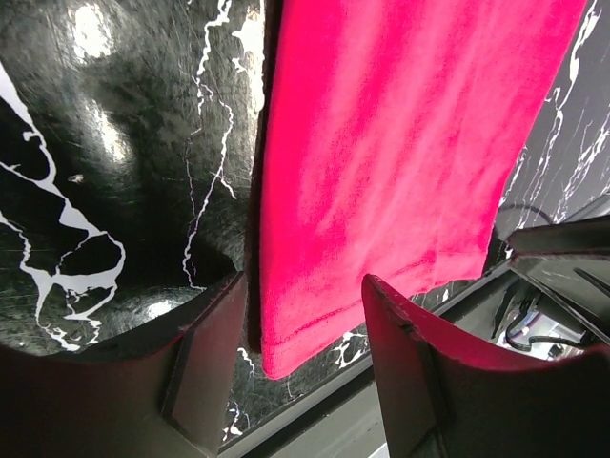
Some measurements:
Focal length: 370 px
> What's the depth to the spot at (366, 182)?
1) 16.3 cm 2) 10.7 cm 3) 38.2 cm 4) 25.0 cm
1
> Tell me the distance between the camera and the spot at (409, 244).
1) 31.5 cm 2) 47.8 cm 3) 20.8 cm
3
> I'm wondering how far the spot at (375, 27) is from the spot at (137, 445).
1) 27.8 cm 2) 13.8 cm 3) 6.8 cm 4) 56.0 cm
2
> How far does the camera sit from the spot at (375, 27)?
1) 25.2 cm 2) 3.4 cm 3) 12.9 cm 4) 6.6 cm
3
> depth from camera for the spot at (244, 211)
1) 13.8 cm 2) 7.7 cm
1
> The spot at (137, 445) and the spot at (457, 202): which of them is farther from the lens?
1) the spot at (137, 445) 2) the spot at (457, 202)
2
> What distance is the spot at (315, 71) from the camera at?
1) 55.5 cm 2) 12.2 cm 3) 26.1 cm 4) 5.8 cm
2
